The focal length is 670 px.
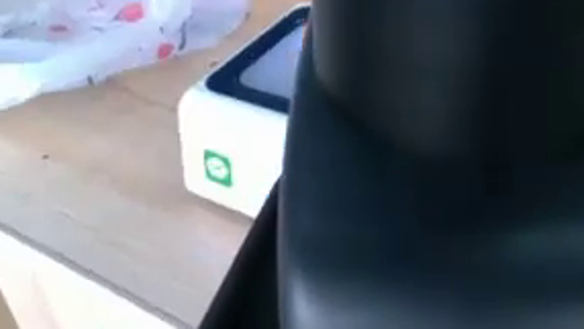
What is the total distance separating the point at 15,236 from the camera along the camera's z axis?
368 mm

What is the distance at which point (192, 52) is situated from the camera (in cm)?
52.1

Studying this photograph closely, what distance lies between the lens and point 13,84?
1.308 ft

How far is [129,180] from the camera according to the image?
15.70 inches

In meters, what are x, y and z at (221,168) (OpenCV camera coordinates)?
(-0.032, 0.002, 0.322)

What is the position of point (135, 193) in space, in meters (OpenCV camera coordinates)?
(-0.086, 0.017, 0.390)

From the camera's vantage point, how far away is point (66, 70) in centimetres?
42.3

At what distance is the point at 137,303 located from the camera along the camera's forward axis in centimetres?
31.9

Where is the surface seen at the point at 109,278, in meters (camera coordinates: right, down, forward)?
(-0.087, 0.056, 0.335)

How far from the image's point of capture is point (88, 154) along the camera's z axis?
1.391 ft

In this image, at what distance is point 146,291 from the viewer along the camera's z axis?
0.328 metres

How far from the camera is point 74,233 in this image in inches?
14.38
